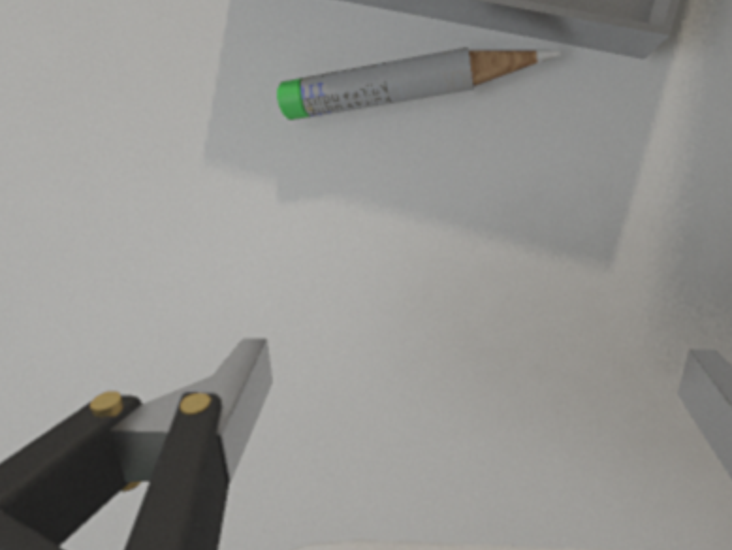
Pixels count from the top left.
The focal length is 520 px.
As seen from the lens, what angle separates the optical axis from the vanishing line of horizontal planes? 73°
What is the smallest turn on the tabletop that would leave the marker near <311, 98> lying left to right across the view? 8°
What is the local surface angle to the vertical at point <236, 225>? 90°
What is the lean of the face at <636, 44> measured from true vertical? 0°
